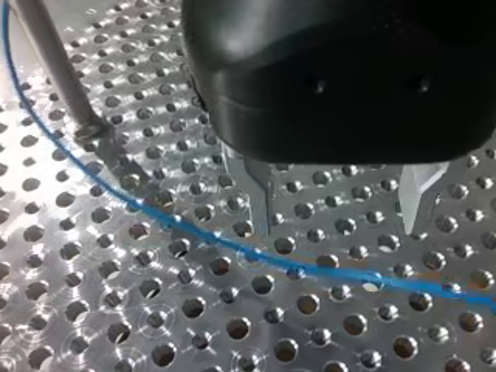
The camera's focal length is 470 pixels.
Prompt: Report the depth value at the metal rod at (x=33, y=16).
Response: 7.2 in

